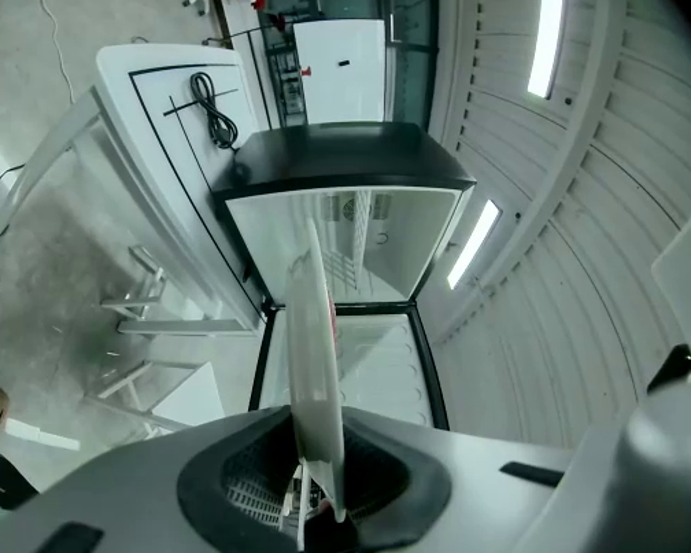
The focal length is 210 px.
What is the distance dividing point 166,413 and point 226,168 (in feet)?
2.576

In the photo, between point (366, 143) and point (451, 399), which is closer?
point (366, 143)

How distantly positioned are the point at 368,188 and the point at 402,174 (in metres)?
0.061

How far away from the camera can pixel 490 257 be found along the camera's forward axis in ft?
7.741

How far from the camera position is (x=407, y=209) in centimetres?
56.8

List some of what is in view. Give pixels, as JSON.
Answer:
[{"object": "plate", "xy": [314, 349]}]

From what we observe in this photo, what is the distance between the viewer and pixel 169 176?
0.805ft

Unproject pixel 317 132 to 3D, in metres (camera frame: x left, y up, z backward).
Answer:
(0.059, 0.366, -0.473)

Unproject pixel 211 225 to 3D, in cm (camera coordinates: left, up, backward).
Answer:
(27.0, 11.2, -37.0)

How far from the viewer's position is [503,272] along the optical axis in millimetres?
2113

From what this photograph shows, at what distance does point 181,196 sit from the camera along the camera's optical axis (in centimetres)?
27.9

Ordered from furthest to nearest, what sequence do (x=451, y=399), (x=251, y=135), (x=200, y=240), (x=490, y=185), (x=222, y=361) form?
(x=451, y=399) > (x=490, y=185) > (x=222, y=361) > (x=251, y=135) > (x=200, y=240)

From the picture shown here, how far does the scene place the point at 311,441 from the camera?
0.258 feet

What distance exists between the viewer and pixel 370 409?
41.6 cm

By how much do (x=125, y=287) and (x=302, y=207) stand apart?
991mm

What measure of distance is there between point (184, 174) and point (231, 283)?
0.866 feet

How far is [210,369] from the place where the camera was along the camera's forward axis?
783mm
